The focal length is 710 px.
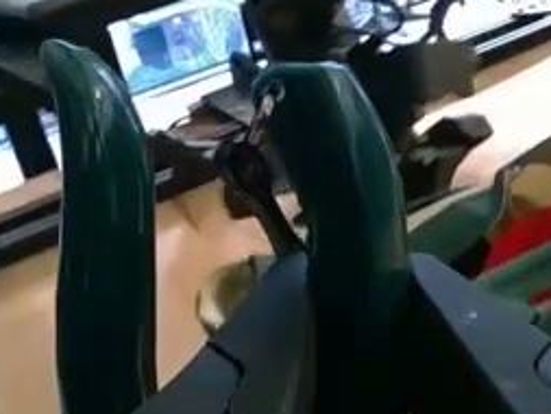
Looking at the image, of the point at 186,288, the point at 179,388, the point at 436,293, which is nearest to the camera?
the point at 179,388

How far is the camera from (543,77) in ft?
2.38

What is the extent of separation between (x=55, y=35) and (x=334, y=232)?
1003 millimetres

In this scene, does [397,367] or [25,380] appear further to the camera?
[25,380]

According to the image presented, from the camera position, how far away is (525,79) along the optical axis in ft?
2.40

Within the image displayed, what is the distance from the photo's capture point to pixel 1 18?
107.7 cm

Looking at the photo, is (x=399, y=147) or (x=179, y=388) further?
(x=399, y=147)

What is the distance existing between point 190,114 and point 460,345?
30.79 inches

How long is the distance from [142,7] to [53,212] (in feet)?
1.61

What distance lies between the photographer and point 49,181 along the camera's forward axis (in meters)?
0.75

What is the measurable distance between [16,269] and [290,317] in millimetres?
567

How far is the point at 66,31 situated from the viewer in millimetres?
1010

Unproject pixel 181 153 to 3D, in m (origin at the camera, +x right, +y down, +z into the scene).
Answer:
(-0.086, -0.051, 0.656)

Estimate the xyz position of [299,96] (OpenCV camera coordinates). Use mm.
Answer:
(3, -15, 95)

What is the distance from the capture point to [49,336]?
1.649ft

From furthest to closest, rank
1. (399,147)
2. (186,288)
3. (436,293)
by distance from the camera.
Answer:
(186,288)
(399,147)
(436,293)

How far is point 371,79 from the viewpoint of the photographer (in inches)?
14.62

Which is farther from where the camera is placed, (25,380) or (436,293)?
(25,380)

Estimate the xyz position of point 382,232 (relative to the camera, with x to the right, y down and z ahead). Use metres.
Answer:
(0.014, 0.003, 0.092)

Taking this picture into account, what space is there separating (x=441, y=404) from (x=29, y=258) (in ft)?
1.93

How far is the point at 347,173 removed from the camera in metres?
0.09

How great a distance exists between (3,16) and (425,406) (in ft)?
3.71

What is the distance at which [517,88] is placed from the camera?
0.71 m
